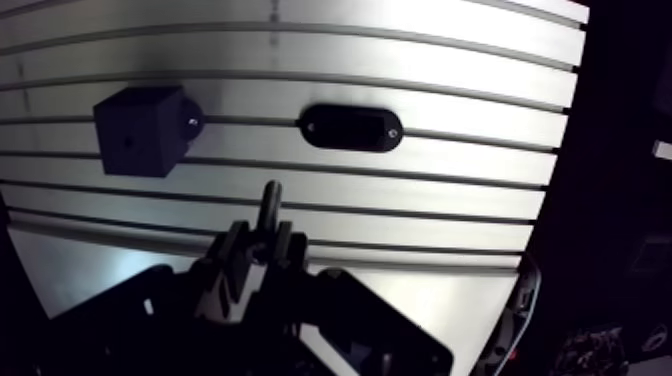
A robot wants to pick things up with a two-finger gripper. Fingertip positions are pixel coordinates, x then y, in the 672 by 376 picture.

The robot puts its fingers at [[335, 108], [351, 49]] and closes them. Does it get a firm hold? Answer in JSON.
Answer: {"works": false, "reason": "misses"}

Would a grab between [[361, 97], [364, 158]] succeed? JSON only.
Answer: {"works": true}

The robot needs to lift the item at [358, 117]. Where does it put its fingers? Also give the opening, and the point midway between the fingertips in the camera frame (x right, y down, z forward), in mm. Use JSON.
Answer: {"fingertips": [[350, 99], [350, 154]], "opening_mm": 60, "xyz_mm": [19, -71, 384]}

